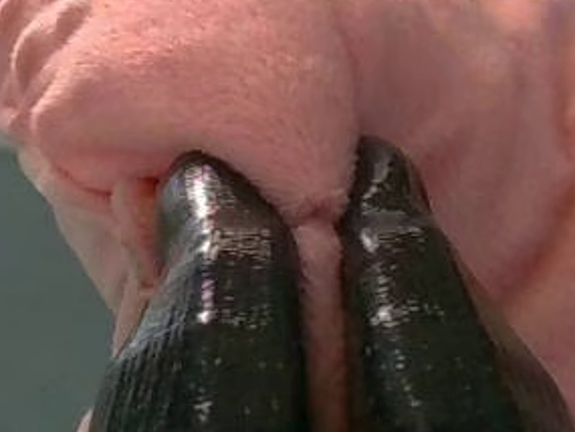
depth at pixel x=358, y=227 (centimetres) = 8.0
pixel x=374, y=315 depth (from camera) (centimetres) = 6.9
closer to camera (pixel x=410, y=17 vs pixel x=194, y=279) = pixel x=194, y=279
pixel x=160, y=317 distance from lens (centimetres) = 6.9
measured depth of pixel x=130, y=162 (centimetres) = 10.2
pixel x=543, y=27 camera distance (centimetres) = 15.3
